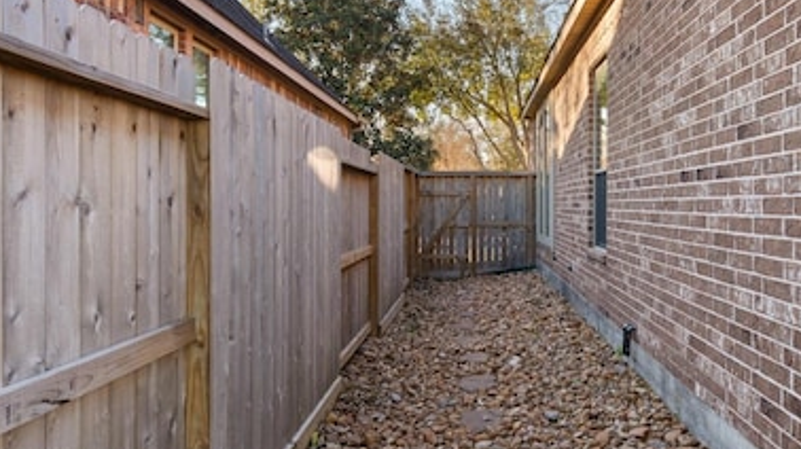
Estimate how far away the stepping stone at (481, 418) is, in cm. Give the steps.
Edges: (461, 423), (502, 415)
Physical size ≈ 28.7 cm
Size in pixels = sqrt((502 - 461)^2 + (423 - 415)^2) = 42 px
Focal length ≈ 670 px
Depth = focal length * physical size / size in pixels = 670 * 28.7 / 42 = 457.8 cm
